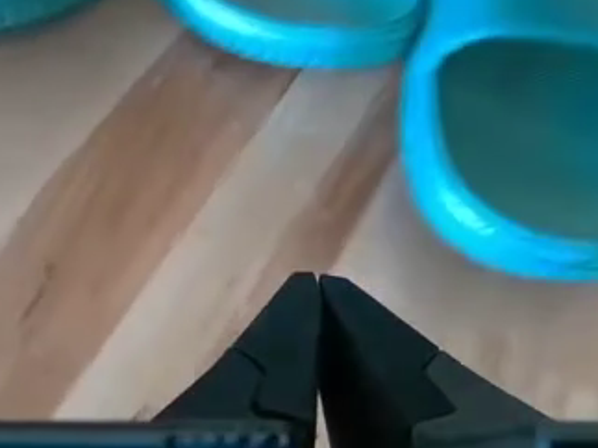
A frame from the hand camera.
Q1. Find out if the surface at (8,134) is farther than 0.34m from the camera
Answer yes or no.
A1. no

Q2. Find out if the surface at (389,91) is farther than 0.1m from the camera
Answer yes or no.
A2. yes

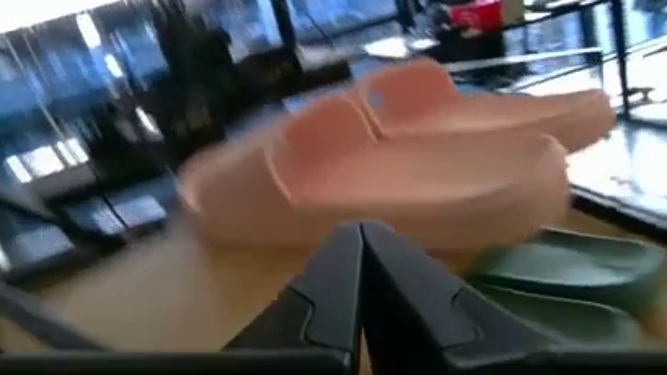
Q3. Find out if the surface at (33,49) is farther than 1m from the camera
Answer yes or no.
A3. yes

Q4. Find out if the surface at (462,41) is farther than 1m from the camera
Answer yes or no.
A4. yes

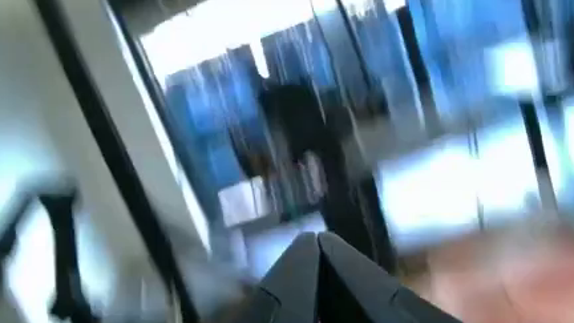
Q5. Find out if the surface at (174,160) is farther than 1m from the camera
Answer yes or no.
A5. yes

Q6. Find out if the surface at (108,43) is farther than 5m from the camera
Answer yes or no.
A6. no

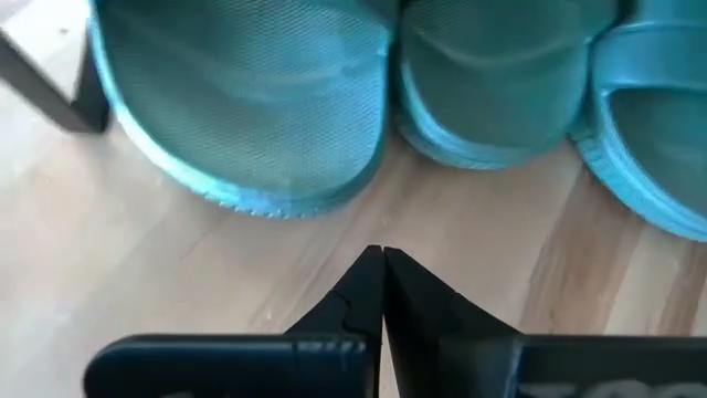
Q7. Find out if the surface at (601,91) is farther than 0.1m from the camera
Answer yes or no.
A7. yes

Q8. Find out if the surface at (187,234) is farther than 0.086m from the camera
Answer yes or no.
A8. yes

